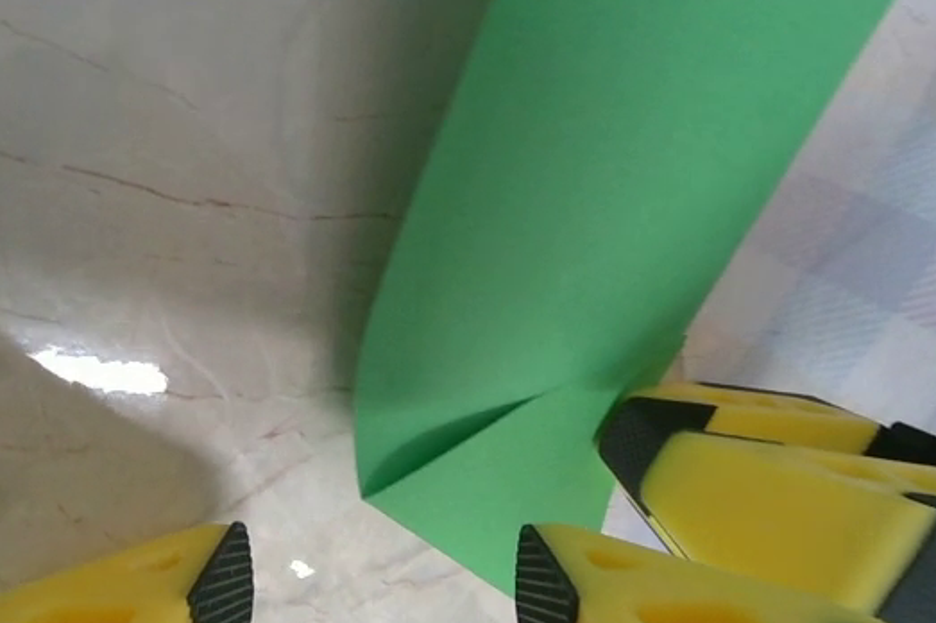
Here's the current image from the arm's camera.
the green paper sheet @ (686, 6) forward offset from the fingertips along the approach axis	4.0 centimeters
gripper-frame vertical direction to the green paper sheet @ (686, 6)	up
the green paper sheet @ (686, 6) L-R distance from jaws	right 4.4 centimeters
